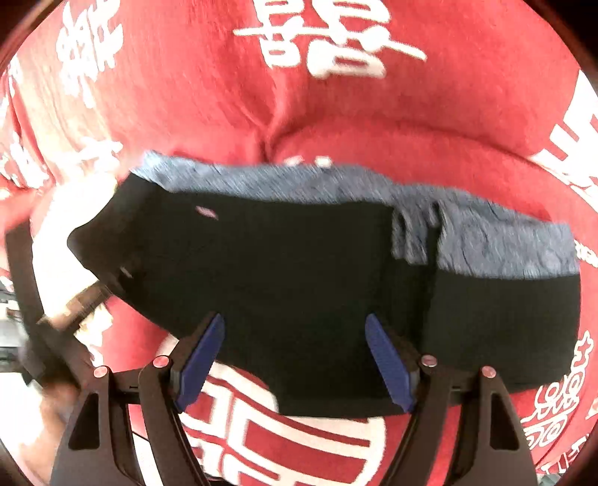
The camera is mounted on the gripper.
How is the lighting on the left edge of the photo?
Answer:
Very bright and overexposed in places.
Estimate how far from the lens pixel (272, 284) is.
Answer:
19.2 centimetres
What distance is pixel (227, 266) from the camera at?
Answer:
21.1 centimetres
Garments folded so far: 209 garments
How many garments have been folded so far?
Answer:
209 garments
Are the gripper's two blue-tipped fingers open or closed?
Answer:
The two fingers are open, with a wide gap between them.
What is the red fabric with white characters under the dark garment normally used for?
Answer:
It looks like a blanket or cover, normally used for keeping warm or covering a bed.
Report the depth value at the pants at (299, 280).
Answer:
18.7 centimetres
